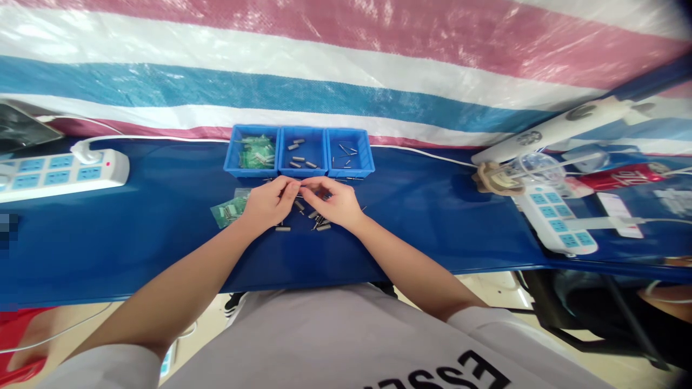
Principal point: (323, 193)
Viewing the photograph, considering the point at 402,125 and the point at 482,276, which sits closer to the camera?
the point at 402,125

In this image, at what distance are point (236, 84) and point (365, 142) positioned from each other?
27.7 cm

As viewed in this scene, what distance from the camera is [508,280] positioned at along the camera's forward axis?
1091 millimetres

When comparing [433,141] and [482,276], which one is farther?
[482,276]

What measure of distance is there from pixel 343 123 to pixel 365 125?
0.052 meters

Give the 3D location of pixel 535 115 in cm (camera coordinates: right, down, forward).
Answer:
(45.1, -21.9, 36.2)

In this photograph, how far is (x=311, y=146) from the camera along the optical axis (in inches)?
16.15

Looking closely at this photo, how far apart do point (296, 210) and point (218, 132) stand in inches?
11.49

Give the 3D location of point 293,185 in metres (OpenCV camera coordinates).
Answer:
(-0.046, -0.016, 0.266)

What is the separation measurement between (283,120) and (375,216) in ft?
1.745

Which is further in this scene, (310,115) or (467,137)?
(467,137)

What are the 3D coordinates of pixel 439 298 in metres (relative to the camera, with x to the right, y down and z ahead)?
(0.174, 0.210, 0.256)

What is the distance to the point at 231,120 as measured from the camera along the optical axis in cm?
35.8

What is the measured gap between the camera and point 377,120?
386 millimetres

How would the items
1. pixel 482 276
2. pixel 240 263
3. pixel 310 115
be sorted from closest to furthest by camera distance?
pixel 240 263
pixel 310 115
pixel 482 276

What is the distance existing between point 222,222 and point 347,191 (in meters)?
0.244

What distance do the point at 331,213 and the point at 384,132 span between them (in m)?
0.314

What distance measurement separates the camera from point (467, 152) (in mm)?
502

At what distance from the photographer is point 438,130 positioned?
0.398 meters

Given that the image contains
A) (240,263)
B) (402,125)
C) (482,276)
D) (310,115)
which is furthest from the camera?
(482,276)

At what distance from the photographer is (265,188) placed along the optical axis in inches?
10.39

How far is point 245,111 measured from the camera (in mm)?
339

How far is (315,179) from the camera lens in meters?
0.278
